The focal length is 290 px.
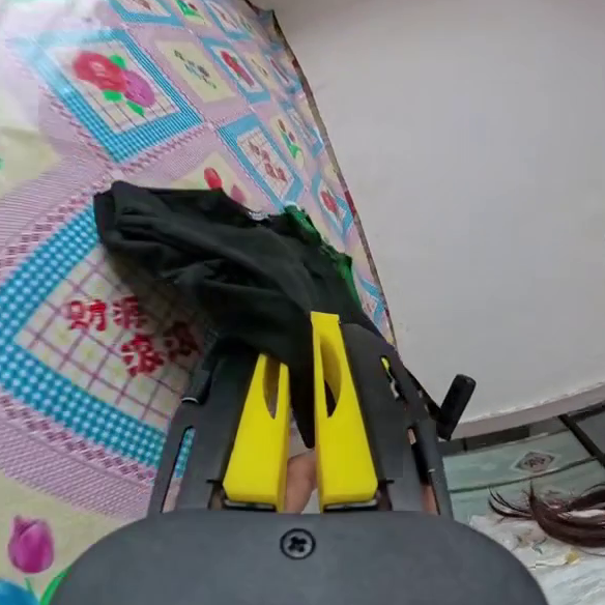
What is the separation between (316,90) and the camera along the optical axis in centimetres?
124.0

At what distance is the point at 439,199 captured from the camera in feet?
3.393

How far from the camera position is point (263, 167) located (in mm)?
662

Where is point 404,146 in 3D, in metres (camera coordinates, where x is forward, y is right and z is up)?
(1.077, 0.418, 0.652)

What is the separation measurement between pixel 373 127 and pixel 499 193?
1.950ft

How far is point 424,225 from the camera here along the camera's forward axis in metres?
1.074

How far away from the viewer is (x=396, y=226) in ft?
3.709

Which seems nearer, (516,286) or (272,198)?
(272,198)

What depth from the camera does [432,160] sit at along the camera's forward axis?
1031 mm

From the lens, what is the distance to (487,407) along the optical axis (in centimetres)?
99.7

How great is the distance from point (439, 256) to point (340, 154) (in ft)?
2.052

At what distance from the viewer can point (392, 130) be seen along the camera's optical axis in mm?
1093

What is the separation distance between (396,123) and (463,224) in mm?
516

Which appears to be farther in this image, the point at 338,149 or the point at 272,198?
the point at 338,149

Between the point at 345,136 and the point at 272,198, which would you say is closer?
the point at 272,198

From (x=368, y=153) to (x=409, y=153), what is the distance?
7.06 inches

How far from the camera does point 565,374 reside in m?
0.825

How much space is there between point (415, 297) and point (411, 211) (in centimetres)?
34.6

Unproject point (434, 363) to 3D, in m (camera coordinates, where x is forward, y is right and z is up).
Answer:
(1.104, 0.541, -0.243)

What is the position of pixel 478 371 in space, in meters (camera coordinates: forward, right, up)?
(1.012, 0.698, -0.265)

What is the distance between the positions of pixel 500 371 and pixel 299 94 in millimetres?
1532
